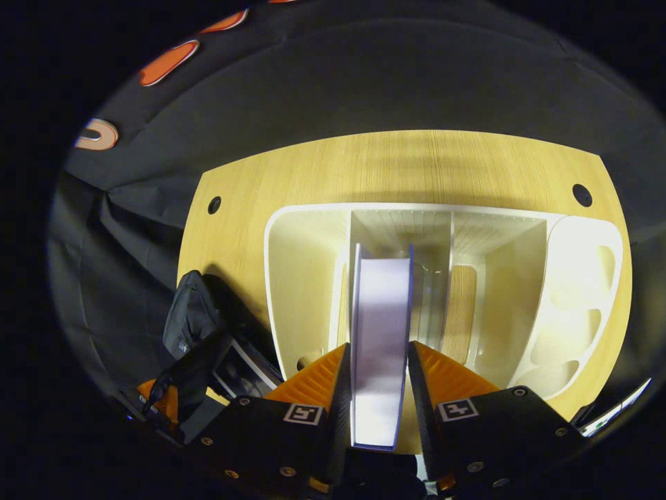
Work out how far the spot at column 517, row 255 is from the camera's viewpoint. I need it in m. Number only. 0.172
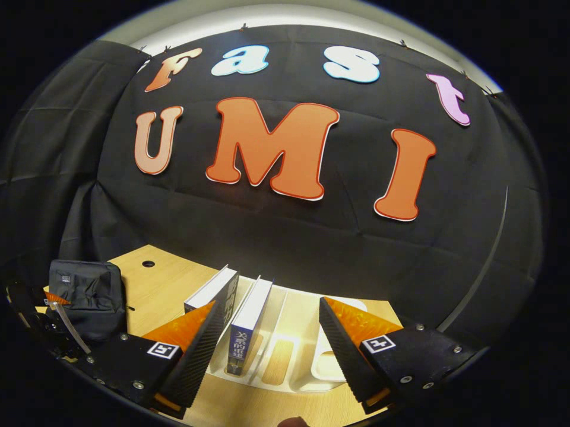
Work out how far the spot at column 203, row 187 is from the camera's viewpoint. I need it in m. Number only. 0.575
